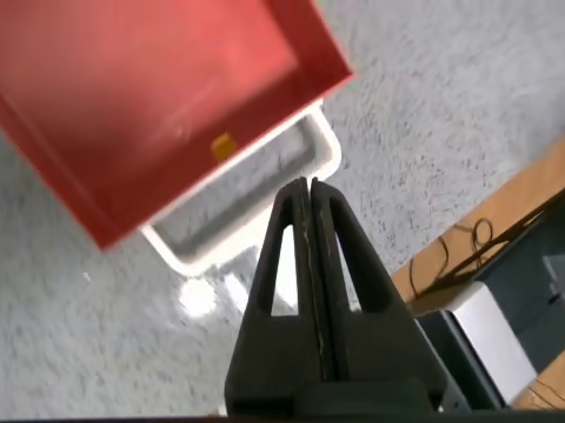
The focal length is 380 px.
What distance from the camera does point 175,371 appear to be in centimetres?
29.1

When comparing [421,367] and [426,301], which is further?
[426,301]

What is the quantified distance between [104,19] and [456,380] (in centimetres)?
48.5

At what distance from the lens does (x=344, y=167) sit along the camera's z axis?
12.62 inches

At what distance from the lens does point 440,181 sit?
35.3 centimetres

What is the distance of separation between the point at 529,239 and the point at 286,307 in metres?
0.30

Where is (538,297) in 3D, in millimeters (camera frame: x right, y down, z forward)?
(291, 99, 434)

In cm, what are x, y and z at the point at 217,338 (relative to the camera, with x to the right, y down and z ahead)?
(-5.2, 10.1, 29.9)

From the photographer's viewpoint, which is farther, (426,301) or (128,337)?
(426,301)

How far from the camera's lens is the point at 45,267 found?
0.26 m

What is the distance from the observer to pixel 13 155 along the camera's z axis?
0.798 feet

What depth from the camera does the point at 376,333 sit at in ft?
0.24

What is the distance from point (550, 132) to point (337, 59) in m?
0.28

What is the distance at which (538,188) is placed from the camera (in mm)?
1427

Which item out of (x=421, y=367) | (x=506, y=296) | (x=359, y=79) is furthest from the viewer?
(x=506, y=296)

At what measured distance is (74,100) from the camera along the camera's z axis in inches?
9.88

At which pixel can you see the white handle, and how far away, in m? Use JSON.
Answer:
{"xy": [254, 215], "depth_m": 0.295}

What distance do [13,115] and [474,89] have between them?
37.5cm
